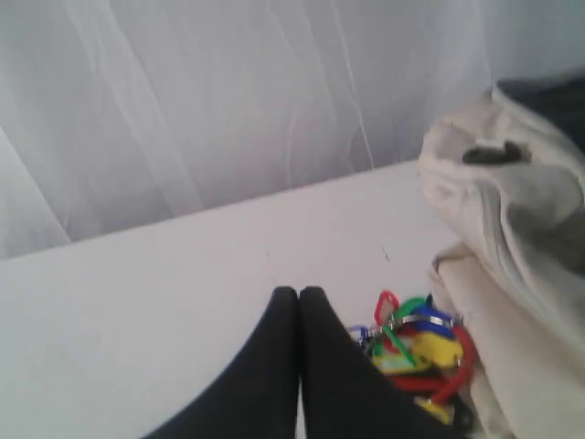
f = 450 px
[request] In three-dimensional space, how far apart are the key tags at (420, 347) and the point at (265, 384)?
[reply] Approximately 30.1 centimeters.
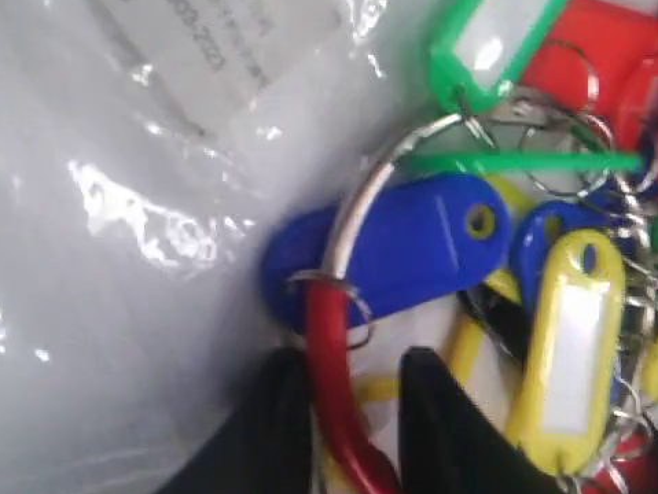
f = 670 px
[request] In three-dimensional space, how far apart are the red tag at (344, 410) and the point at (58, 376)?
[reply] Approximately 4.1 centimeters.
